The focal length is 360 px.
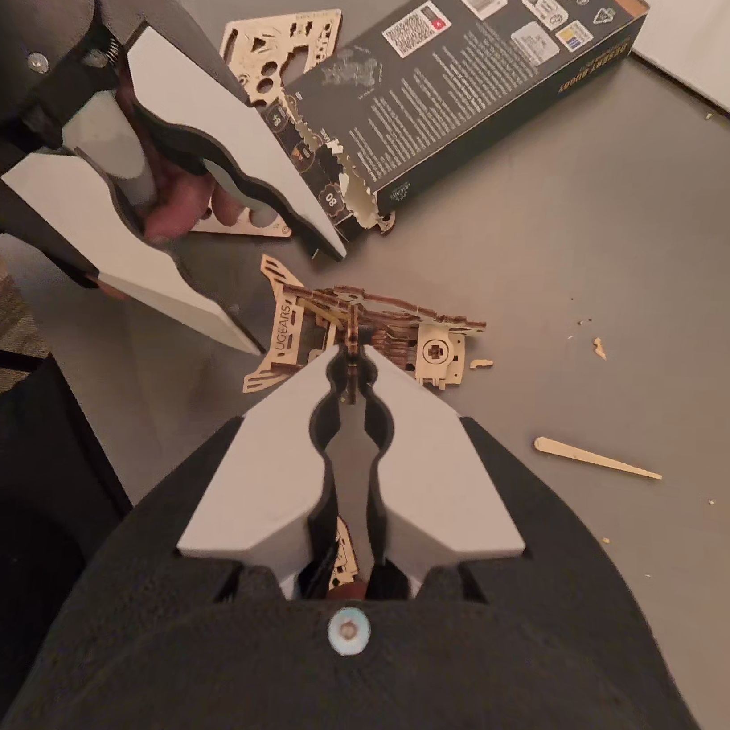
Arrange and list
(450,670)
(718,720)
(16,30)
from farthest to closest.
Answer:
(718,720)
(16,30)
(450,670)

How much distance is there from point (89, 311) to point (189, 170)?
0.516 ft

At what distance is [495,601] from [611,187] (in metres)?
0.222

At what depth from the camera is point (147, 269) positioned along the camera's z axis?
0.435ft

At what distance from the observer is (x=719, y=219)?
185mm

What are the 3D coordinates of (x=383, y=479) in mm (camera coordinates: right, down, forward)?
(4, 25, 76)

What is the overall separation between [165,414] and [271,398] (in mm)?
164

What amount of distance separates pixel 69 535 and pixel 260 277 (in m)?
0.208

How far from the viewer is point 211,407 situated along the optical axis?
220 millimetres

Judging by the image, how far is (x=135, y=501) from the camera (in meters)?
0.217

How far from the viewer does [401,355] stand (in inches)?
7.18

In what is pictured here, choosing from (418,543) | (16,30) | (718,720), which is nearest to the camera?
(418,543)

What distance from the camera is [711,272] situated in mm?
180

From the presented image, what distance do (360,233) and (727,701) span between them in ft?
0.899

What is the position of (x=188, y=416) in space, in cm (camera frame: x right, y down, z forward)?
(-11.3, 3.3, 22.3)

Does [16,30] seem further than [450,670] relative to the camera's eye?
Yes

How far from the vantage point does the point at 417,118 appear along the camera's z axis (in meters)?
0.200

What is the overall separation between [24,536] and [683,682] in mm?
353

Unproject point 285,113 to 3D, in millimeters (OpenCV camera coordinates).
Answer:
(-47, -146, 216)

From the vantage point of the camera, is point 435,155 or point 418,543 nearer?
point 418,543

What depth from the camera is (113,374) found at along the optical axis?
9.45 inches

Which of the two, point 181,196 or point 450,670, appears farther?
point 181,196

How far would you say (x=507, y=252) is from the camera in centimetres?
20.3
